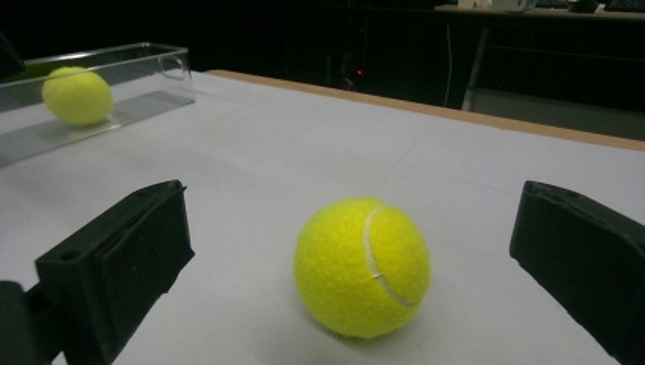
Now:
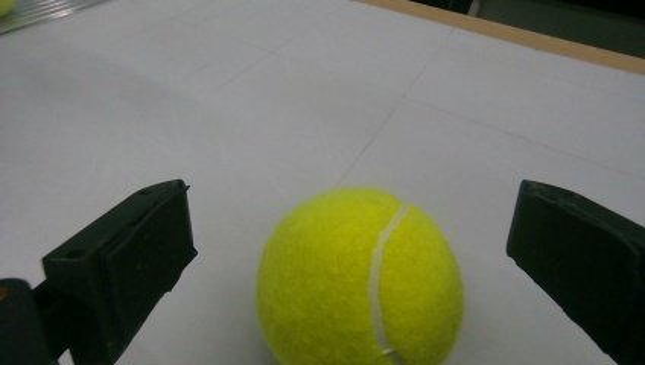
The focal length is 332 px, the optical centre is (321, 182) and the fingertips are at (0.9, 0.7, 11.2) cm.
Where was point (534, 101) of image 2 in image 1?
[502, 163]
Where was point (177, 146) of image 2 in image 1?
[226, 199]
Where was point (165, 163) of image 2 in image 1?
[217, 210]
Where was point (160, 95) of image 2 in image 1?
[213, 167]
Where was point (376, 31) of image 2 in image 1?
[374, 121]
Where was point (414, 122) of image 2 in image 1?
[405, 180]
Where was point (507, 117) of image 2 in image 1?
[479, 175]
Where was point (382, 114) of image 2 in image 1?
[381, 176]
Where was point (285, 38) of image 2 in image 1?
[304, 128]
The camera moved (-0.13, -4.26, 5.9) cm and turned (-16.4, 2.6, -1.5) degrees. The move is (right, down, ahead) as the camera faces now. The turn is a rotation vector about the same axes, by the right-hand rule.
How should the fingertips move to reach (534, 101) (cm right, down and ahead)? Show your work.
In image 1: (502, 163)
Lens distortion: small
Corrected for the turn = (502, 163) rotated by (16.4, -2.6, 1.5) degrees = (494, 70)
Disparity in x = 494 - 534 = -40 px
Pixels from centre = 494 - 321 = 173 px
Depth = (focal length × move right - pixels from centre × move ahead) / disparity = (332 × (-0.13) - 173 × 5.9) / (-40) = (-43.16 - 1020.7) / (-40) = -1063.86 / (-40) = 26.6 cm
Right of the camera ≈ 17.3 cm
Down from the camera ≈ -6.5 cm
From the fingertips = (right, down, depth) - fingertips = (17.3, -6.5, 26.6) - (0.9, 0.7, 11.2) = (16.4, -7.2, 15.4) cm
Is that point where the fingertips would close? no
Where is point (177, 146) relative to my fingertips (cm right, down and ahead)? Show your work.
In image 1: (226, 199)
Lens distortion: small
Corrected for the turn = (226, 199) rotated by (16.4, -2.6, 1.5) degrees = (207, 99)
Disparity in y = 99 - 146 = -47 px
Pixels from centre = 99 - 182 = -83 px
Depth = (focal length × move down - pixels from centre × move ahead) / disparity = (332 × (-4.26) - (-83) × 5.9) / (-47) = (-1414.32 - (-489.7)) / (-47) = -924.62 / (-47) = 19.7 cm
Right of the camera = (x - centre x) × depth / focal length = (177 - 321) × 19.7 / 332 = -8.5 cm
Down from the camera = (y - centre y) × depth / focal length = (146 - 182) × 19.7 / 332 = -2.1 cm
From the fingertips = (right, down, depth) - fingertips = (-8.5, -2.1, 19.7) - (0.9, 0.7, 11.2) = (-9.4, -2.8, 8.5) cm
Is that point where the fingertips would close? no
